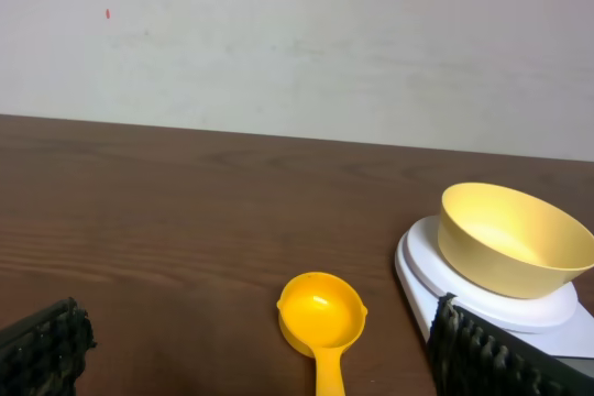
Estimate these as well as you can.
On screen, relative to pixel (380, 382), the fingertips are higher.
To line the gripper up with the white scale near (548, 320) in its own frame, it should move 22.1 centimeters to the right and 13.4 centimeters down.
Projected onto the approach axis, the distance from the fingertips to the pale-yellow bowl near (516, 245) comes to 21.0 centimeters.
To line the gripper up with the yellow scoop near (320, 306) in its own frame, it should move 4.7 centimeters to the right and 13.7 centimeters down.
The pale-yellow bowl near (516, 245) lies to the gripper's right.
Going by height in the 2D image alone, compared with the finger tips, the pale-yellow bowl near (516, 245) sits higher.
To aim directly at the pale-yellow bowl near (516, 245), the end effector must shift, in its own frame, down.
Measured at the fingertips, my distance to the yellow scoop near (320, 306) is 21.2 centimeters.
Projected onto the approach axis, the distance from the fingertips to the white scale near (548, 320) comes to 13.5 centimeters.
